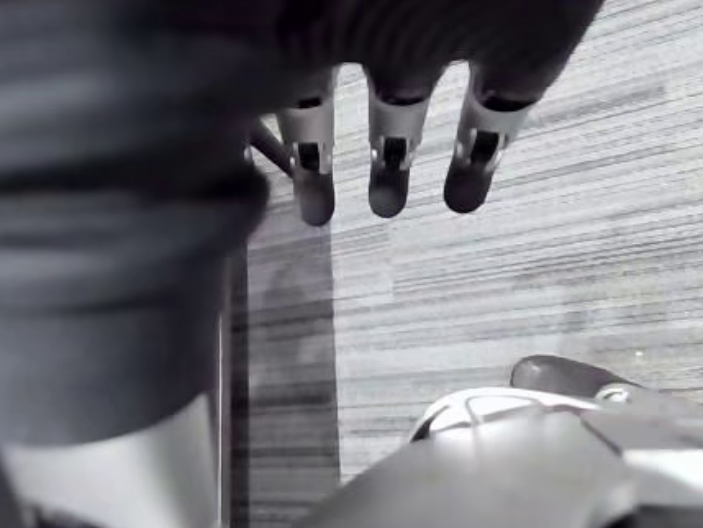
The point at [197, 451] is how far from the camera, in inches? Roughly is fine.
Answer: 3 inches.
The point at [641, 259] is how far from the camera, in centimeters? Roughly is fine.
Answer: The depth is 52 centimeters.
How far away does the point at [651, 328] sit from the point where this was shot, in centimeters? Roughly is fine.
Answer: Around 51 centimeters.
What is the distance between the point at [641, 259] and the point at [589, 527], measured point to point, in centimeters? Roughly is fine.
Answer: Roughly 49 centimeters.
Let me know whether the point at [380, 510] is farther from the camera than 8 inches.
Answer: No.
